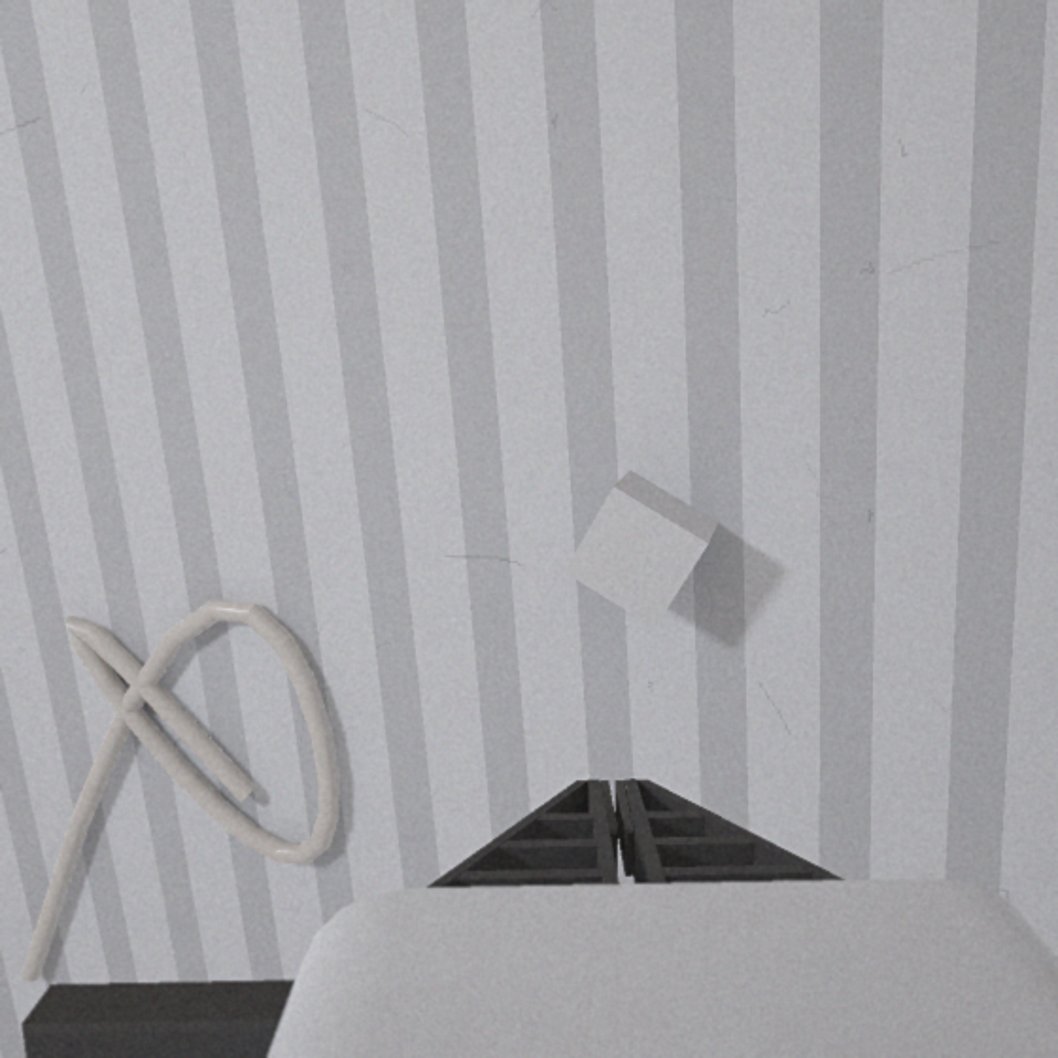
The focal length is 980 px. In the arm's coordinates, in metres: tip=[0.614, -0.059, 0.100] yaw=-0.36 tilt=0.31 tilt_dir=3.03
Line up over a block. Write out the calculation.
Block: pixel (641, 546)
Going straight down, the gripper lands at: (710, 573)
Offset right in the picture ≈ -0.014 m
Offset up in the picture ≈ 0.011 m
Picture right, in the arm's axes = (cos(yaw), sin(yaw)) = (cos(-0.36), sin(-0.36)) = (0.936, -0.352)
Picture up, in the arm's axes = (-sin(yaw), cos(yaw)) = (0.352, 0.936)
Move = offset right · picture right + offset up · picture up = -0.014 · (0.936, -0.352) + 0.011 · (0.352, 0.936) = (-0.009, 0.015) m
Goal = tip + move = (0.614, -0.059) + (-0.009, 0.015) = (0.605, -0.044) m
Distance to move = √((-0.009)² + 0.015²) = 0.017 m
Lined up before moving (within 0.02 m)? 0.017 < 0.02, so yes
